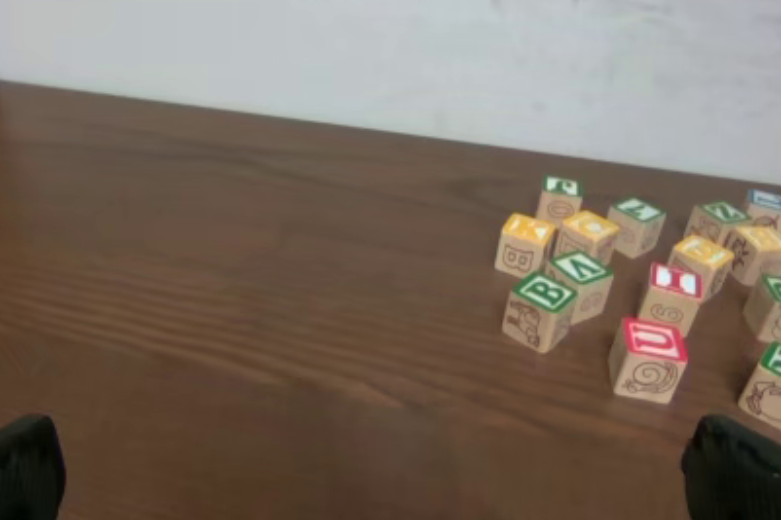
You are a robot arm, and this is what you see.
> To center the gripper on the cube @ <579, 273>, go left or right?
right
> How far is it, along the gripper's heading, from the fingertips to the cube @ <579, 273>? Use inches.
10.3
